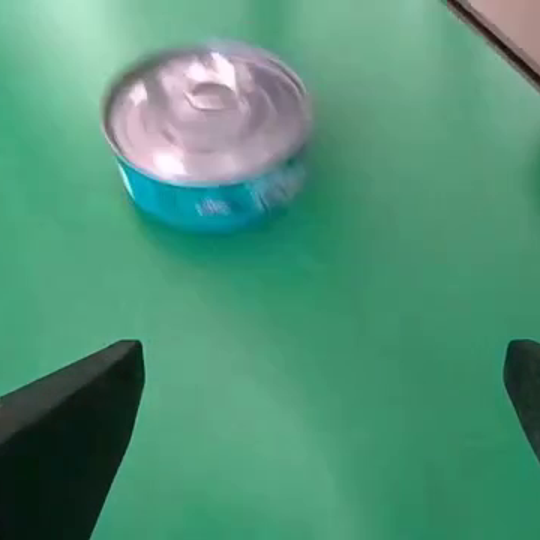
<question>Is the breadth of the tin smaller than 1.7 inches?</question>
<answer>no</answer>
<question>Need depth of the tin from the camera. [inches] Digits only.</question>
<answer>7.7</answer>
